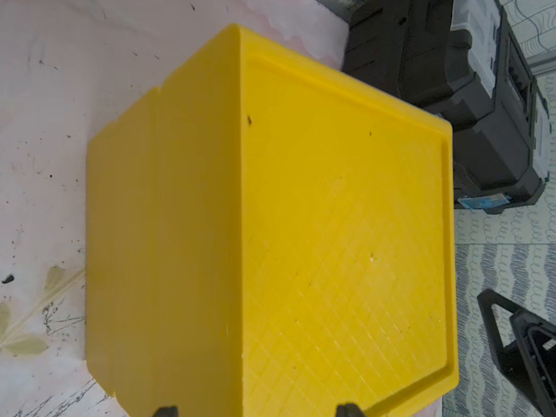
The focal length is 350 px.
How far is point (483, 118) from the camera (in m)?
0.441
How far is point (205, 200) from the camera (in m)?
0.163
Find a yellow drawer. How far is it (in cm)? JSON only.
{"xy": [272, 225], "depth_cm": 15.7}
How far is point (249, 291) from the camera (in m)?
0.147
